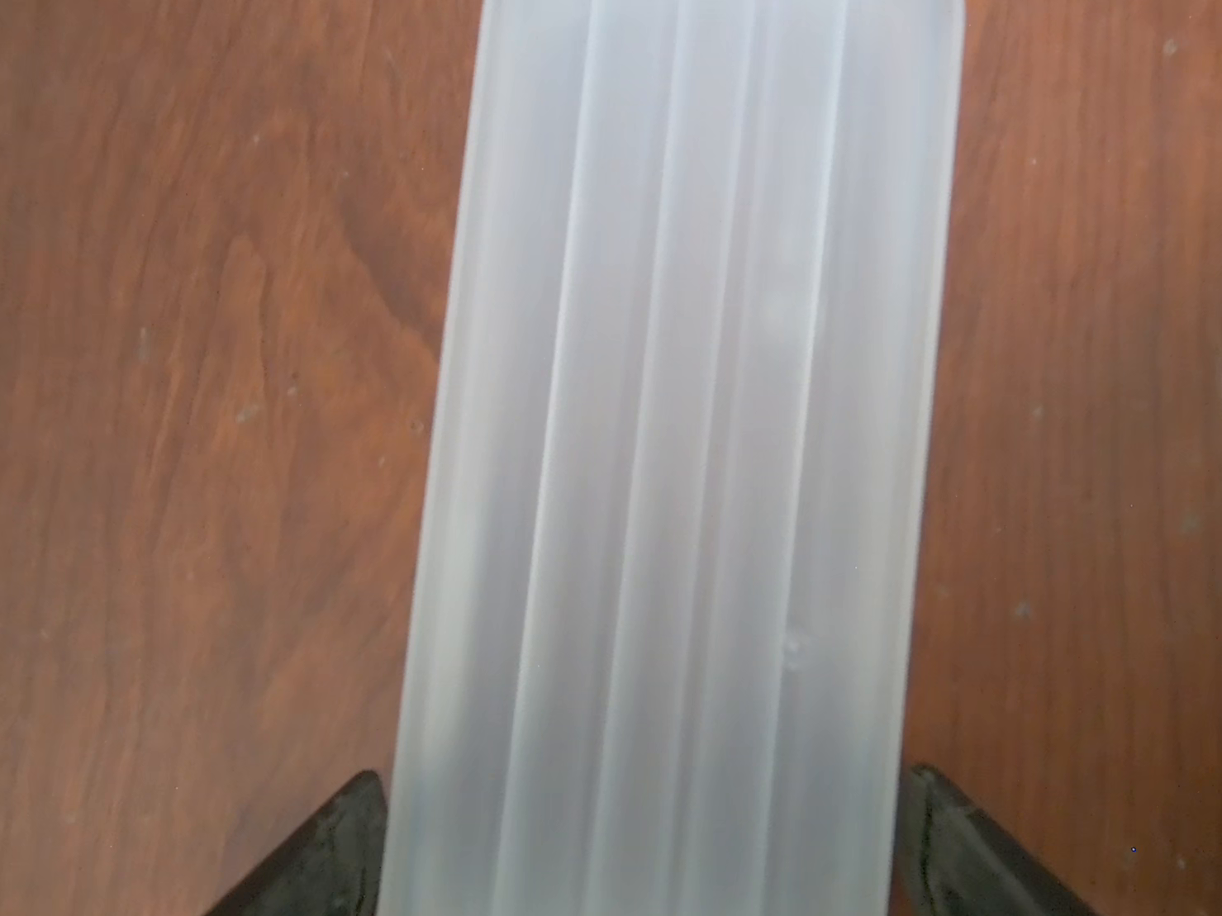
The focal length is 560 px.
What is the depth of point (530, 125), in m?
0.105
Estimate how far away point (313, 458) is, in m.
0.104
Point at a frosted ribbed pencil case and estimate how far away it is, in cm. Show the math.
Location: (643, 817)
Endpoints: (429, 473), (920, 516)
Apparent span = sqrt((920 - 429)^2 + (516 - 473)^2) = 493 px
Physical span: about 8.8 cm
Depth = focal length * physical span / apparent span = 560 * 8.8 / 493 = 10.0 cm
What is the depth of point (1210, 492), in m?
0.096
